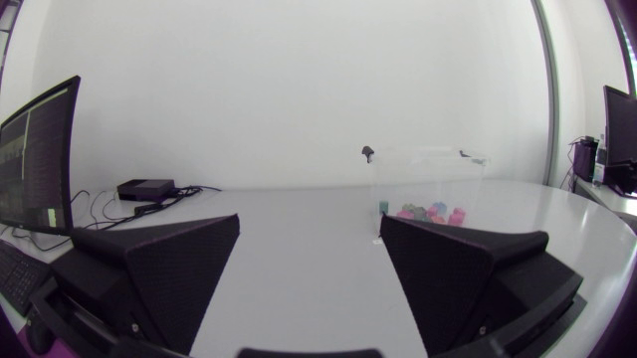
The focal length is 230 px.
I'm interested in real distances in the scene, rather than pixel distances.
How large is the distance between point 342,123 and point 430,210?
44.9 cm

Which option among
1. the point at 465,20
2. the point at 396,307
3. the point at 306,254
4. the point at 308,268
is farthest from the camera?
the point at 465,20

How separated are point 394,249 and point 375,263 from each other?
32.4 cm

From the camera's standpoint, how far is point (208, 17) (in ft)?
2.231

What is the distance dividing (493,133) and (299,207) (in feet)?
3.023

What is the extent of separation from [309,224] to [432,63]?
74.2 cm

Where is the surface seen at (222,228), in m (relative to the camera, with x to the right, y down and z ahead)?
(-0.036, 0.027, 0.086)

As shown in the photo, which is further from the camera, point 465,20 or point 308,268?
point 465,20

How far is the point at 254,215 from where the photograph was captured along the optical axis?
1.947 feet

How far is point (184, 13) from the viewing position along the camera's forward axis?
2.198ft

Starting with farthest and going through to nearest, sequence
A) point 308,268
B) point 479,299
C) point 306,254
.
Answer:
point 306,254, point 308,268, point 479,299

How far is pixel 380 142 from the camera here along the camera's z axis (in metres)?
0.785

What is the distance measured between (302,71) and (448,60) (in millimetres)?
593

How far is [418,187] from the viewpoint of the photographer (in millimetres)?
392

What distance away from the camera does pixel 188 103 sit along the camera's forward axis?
74.9 centimetres

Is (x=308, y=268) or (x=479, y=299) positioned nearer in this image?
(x=479, y=299)

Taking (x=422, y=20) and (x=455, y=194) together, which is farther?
(x=422, y=20)

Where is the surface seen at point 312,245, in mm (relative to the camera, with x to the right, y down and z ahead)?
(6, 171, 443)

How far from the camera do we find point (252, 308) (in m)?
0.266

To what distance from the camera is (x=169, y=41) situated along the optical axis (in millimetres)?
693

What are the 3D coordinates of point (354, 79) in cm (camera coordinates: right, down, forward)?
(15.9, -29.0, 73.9)

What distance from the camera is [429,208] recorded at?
411 millimetres

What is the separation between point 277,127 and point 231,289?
57.0cm
